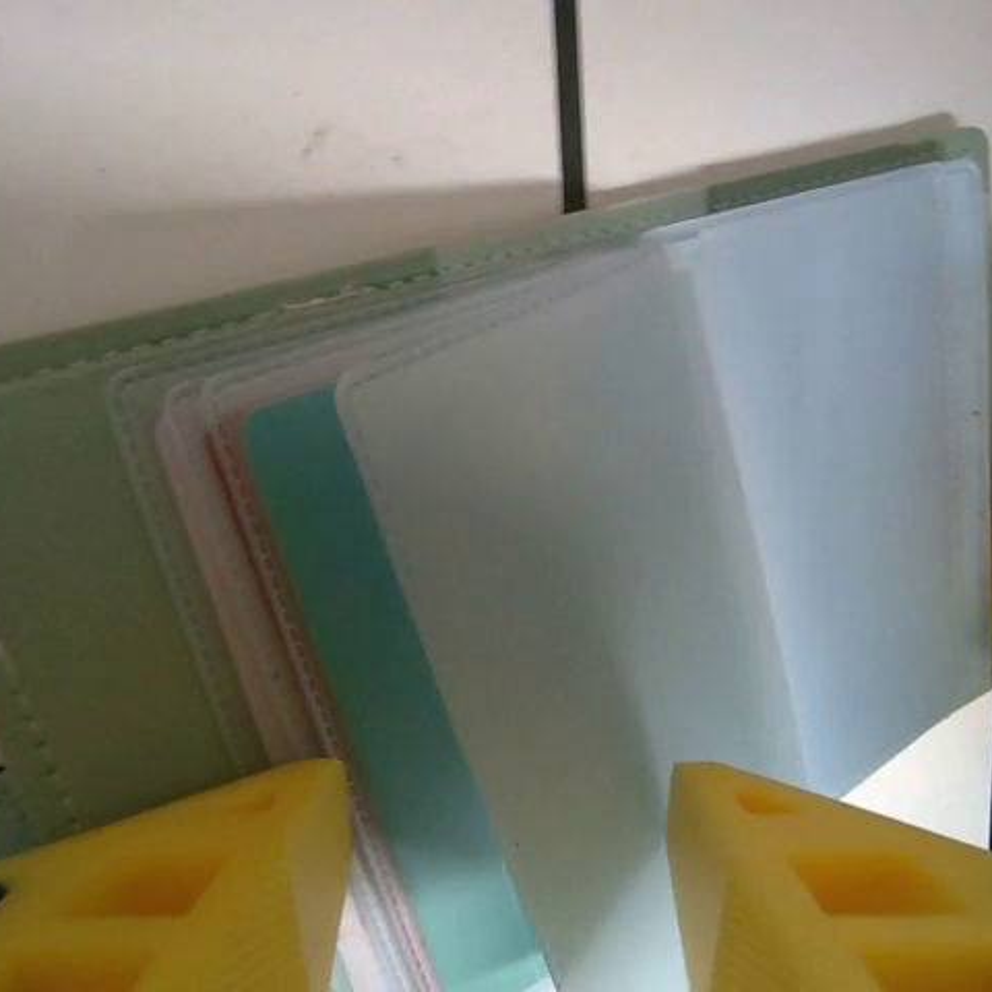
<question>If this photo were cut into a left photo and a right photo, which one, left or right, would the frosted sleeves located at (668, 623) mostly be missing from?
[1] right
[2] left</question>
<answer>[2]</answer>
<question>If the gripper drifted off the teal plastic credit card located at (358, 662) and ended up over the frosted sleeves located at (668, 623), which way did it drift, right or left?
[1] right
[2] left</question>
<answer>[1]</answer>
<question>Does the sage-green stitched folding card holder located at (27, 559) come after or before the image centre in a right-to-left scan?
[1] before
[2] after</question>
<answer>[2]</answer>
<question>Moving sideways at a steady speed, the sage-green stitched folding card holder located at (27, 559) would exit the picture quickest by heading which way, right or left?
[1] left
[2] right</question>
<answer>[1]</answer>
